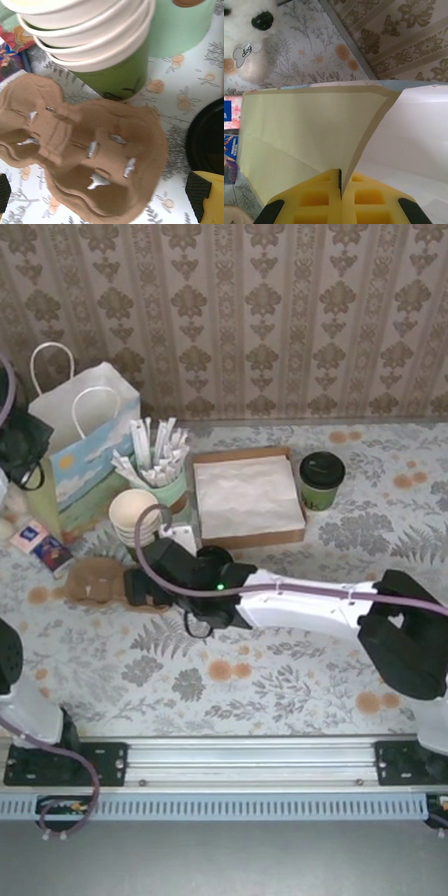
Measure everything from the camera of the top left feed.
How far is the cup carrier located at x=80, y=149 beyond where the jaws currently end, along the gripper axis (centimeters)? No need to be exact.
Something like 10cm.
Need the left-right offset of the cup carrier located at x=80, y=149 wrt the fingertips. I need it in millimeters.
It comes to 17mm left.
